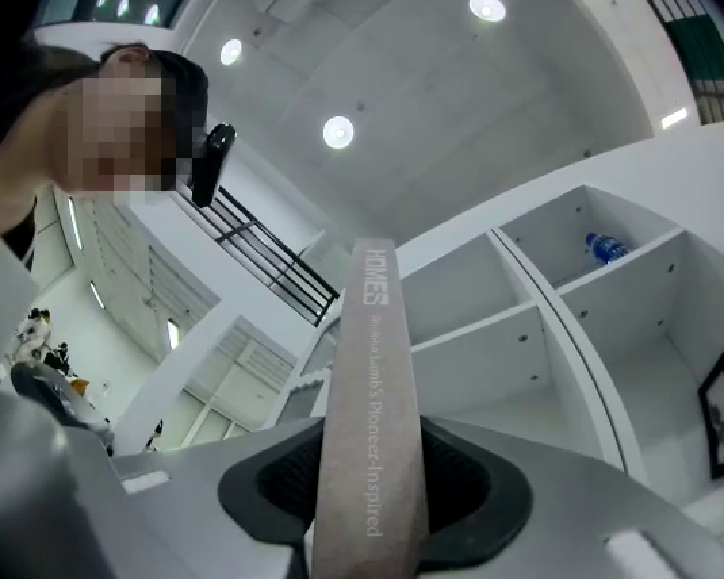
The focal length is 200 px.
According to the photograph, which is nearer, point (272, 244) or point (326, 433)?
point (326, 433)

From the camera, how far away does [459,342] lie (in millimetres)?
311

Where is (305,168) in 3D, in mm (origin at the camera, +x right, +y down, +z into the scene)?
(-1219, -2586, 4047)

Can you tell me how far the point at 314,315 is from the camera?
2684 millimetres

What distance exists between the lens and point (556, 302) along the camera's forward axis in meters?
0.213

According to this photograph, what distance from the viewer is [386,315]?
12.0 centimetres

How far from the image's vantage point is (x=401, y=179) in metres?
4.003

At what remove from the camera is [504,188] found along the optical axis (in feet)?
11.459

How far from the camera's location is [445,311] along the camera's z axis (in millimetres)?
652

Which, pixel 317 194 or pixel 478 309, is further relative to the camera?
pixel 317 194

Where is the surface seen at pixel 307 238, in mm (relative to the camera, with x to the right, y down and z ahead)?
(-1037, -980, 3874)

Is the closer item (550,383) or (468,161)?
(550,383)

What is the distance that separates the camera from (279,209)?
3.729 m

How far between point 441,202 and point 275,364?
4.284 m

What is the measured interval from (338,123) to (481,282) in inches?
151.39

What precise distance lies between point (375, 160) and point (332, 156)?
920mm

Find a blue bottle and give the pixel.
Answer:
(605, 248)

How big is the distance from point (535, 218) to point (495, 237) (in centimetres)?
12.9
